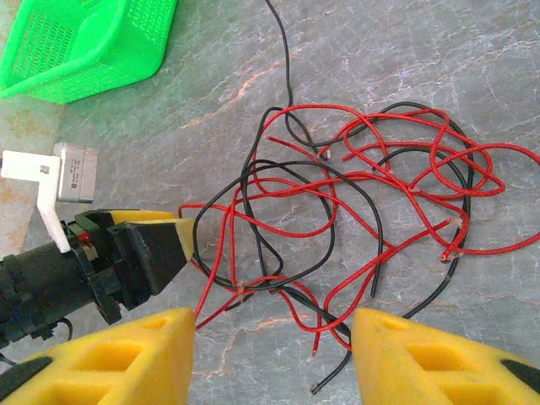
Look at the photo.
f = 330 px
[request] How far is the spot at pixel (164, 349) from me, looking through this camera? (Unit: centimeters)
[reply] I'd say 7.0cm.
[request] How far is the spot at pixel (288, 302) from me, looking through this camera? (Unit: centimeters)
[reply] I'd say 28.1cm.
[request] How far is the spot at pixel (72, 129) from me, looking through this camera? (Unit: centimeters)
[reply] I'd say 59.0cm.
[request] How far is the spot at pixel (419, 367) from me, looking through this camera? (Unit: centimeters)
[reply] I'd say 6.2cm.
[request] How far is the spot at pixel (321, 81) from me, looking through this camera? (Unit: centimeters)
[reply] I'd say 32.9cm.
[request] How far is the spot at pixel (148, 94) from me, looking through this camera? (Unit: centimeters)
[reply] I'd say 48.8cm.
